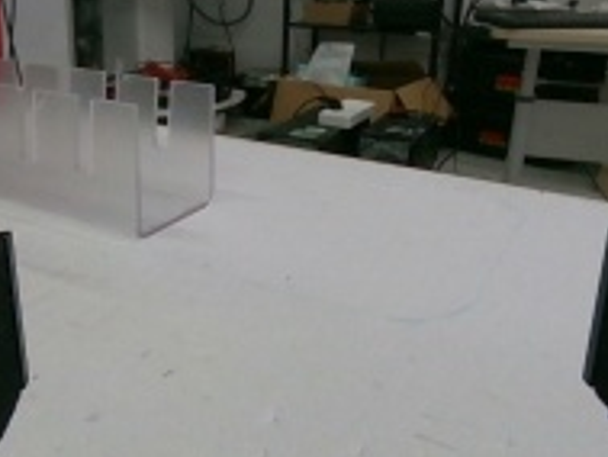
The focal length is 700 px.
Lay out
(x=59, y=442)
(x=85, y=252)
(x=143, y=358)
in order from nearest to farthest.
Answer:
(x=59, y=442) → (x=143, y=358) → (x=85, y=252)

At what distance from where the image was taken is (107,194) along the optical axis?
1.111 ft

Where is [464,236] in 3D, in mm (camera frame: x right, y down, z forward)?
(80, 4, 367)

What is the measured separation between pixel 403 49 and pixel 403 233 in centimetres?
321.0

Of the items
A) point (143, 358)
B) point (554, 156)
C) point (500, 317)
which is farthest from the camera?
point (554, 156)

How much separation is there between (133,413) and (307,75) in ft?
9.200

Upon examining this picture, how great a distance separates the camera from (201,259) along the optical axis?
324 millimetres

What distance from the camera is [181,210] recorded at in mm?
374

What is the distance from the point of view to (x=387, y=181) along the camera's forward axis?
0.444m

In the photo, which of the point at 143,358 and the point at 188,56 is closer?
the point at 143,358

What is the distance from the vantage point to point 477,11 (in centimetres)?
151.1

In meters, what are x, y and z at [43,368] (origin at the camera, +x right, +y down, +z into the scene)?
(-0.090, 0.048, 0.233)

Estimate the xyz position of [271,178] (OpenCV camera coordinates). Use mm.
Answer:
(-22, -31, 443)

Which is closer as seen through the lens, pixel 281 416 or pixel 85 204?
pixel 281 416

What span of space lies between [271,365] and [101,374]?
0.193ft

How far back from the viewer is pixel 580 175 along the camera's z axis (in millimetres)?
2728

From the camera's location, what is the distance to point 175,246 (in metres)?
0.336

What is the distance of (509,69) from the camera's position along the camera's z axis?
2.791m

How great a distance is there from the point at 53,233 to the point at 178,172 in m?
0.084

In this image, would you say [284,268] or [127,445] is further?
[284,268]

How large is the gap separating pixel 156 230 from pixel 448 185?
0.191m

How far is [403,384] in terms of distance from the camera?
9.39 inches

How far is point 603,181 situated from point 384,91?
0.845 m
